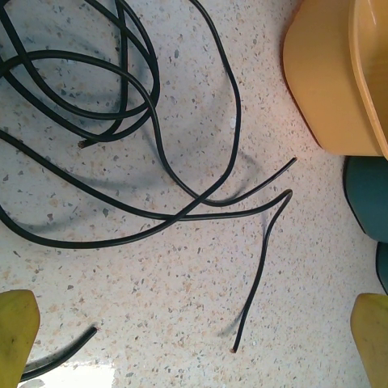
The separation between the fingertips and the orange tub @ x=327, y=90 measures nine inches.
